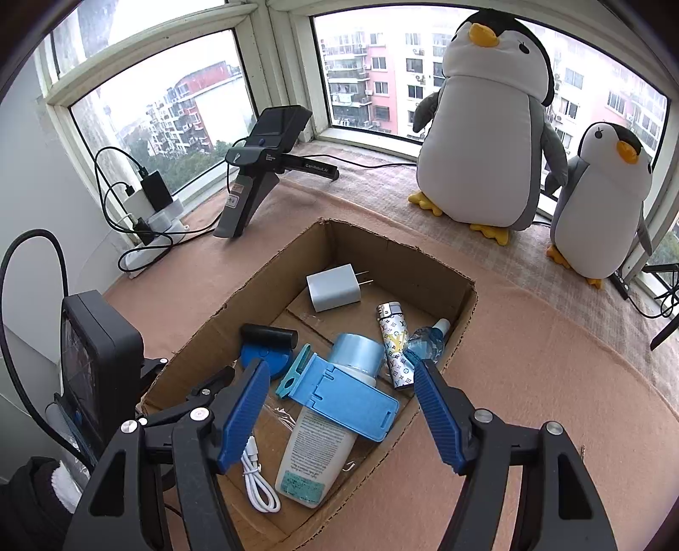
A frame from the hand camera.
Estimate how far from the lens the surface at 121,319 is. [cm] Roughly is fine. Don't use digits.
Ten centimetres

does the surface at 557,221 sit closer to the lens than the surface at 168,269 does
Yes

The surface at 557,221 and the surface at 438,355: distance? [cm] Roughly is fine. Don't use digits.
Twenty-five centimetres

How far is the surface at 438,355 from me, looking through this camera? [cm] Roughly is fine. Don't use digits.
Twenty centimetres

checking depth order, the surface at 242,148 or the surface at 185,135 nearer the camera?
The surface at 242,148

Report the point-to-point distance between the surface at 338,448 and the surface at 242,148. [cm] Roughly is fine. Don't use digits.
Thirty-seven centimetres

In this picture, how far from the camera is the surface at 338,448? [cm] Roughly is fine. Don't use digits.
Sixteen centimetres

